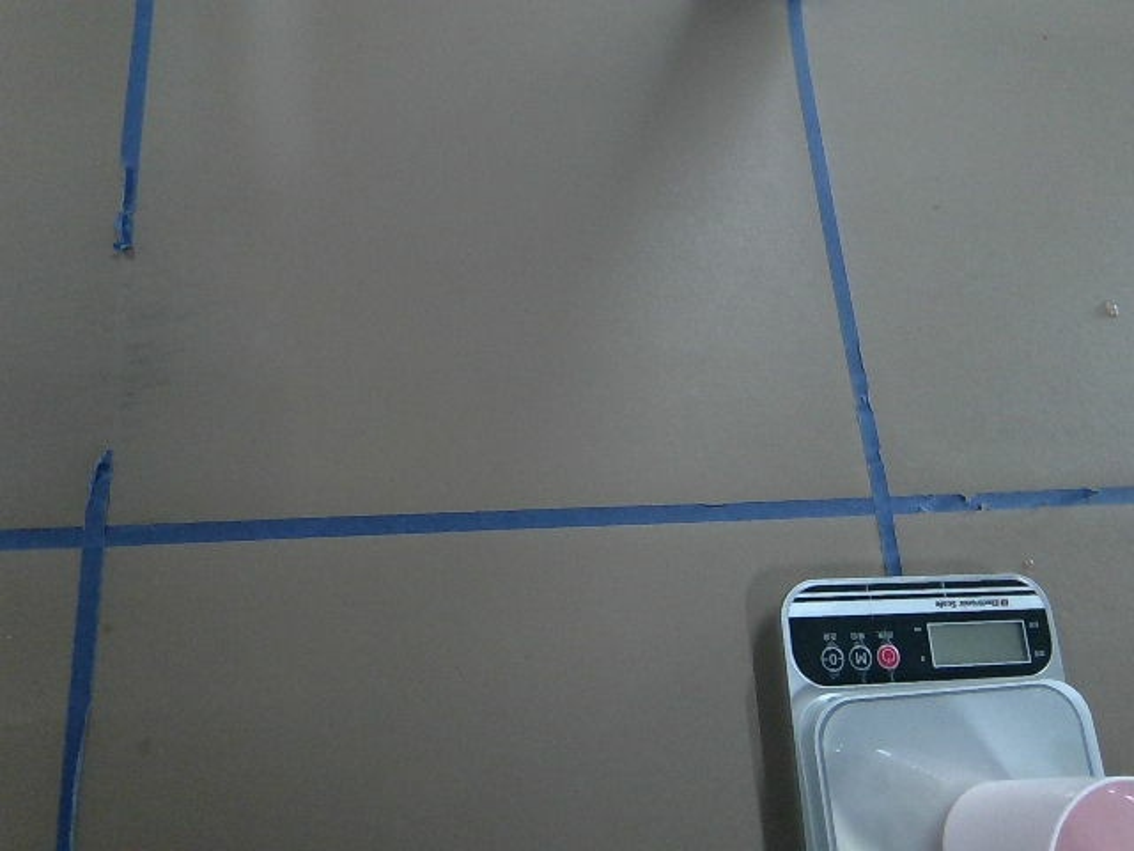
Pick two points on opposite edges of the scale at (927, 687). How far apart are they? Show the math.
Physical span ≈ 14.5 cm
Opposite edges: (792, 724), (1077, 693)
Span in pixels = √((1077 − 792)² + (724 − 693)²) = 287 px
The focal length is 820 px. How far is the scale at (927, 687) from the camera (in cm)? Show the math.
Distance = focal length × physical span ÷ span in pixels = 820 × 14.5 ÷ 287 = 41.4 cm
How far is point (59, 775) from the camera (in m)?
0.359
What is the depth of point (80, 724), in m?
0.366
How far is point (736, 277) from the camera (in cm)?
47.9
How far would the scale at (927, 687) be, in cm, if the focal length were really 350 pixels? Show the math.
Distance = focal length × physical span ÷ span in pixels = 350 × 14.5 ÷ 287 = 17.7 cm
